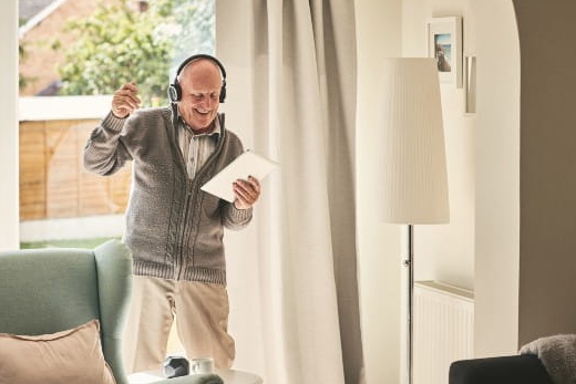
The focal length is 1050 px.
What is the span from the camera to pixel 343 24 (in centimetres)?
456

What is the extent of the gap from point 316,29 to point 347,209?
0.80 m

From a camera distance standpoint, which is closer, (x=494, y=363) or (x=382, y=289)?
(x=494, y=363)

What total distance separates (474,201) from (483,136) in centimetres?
38

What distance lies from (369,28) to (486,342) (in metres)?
1.66

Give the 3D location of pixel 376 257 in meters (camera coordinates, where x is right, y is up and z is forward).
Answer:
(0.41, -0.31, 4.93)

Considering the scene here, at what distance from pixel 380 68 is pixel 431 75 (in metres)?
0.72

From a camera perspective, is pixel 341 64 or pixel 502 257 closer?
pixel 502 257

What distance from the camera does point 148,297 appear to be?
3.92 metres

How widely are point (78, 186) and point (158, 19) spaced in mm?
820

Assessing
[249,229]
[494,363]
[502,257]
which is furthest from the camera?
[249,229]

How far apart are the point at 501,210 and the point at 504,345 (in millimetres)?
493

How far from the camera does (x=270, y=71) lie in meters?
4.48

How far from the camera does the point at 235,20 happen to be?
175 inches

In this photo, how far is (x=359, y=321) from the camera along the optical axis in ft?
15.3

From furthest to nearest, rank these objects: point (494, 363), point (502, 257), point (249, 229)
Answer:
1. point (249, 229)
2. point (502, 257)
3. point (494, 363)

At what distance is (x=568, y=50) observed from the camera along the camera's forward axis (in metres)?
3.80

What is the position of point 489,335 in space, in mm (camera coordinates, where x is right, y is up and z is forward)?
(745, -534, 3896)

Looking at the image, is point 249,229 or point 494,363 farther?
point 249,229

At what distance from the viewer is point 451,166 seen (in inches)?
183

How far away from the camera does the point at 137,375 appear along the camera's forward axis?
367 cm

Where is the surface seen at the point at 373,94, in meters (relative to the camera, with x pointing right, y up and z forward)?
(0.40, 0.45, 4.86)

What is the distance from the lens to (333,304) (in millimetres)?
4541
